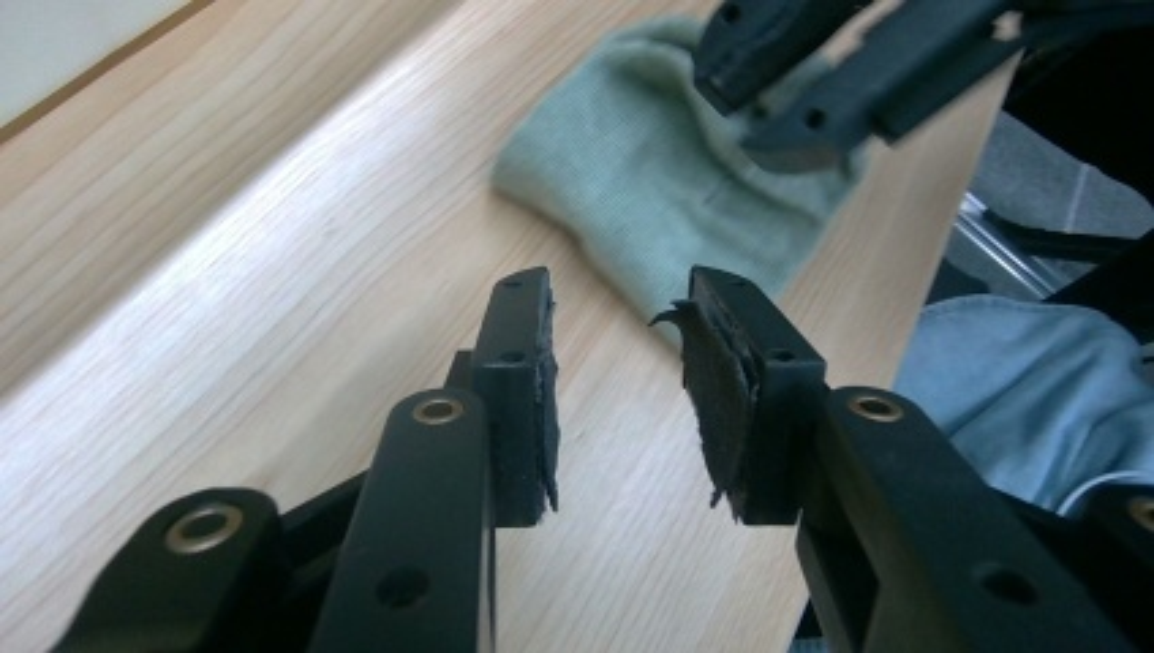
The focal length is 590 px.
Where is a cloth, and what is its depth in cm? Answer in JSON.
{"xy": [621, 159], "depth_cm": 16.4}
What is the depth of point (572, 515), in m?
0.142
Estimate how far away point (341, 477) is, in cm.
12.9
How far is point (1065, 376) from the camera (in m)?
0.259
